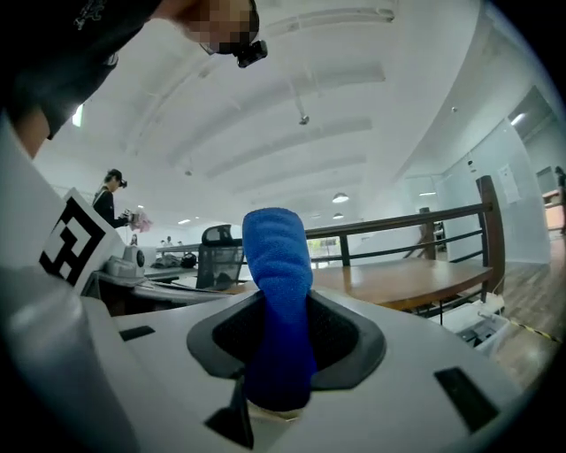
> Tell me the distance from the viewpoint to pixel (248, 187). (Unit: cm)
Approx. 516 centimeters
> Where along the depth axis is pixel (273, 157), counting from the camera? (Unit: cm)
Approx. 373 centimeters
> what is distance of pixel (208, 128) to the camera
(Unit: cm)
Approx. 236 centimeters
> what is distance of pixel (377, 149) to the camera
(Unit: cm)
Approx. 285 centimeters
> What's the range from the camera to pixel (384, 120)? (Unit: cm)
Approx. 204 centimeters
> Determine whether pixel (306, 135) is positioned farther from the camera than pixel (287, 110). Return a boolean.
True
